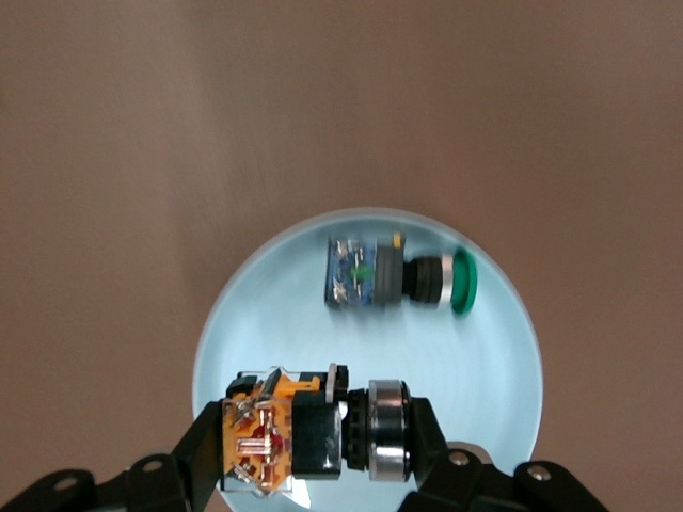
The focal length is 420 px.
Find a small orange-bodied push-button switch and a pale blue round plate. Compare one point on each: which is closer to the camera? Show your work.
Small orange-bodied push-button switch: pixel (310, 431), depth: about 13.9 cm
Pale blue round plate: pixel (491, 374), depth: about 23.7 cm
Comparison: 13.9 < 23.7
Answer: small orange-bodied push-button switch
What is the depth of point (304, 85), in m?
0.251
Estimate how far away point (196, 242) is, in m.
0.235
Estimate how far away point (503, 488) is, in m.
0.106
